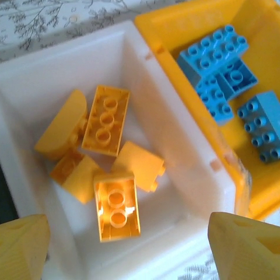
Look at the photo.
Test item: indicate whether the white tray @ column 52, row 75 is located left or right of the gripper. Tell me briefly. My answer: left.
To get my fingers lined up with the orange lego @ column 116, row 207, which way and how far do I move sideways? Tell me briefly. Just about 0.3 inches to the left.
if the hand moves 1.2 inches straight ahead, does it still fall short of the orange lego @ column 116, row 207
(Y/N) Y
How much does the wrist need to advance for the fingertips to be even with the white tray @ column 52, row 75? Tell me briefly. Estimated 4.4 inches.
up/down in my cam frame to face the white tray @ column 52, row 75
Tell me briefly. Should be up.
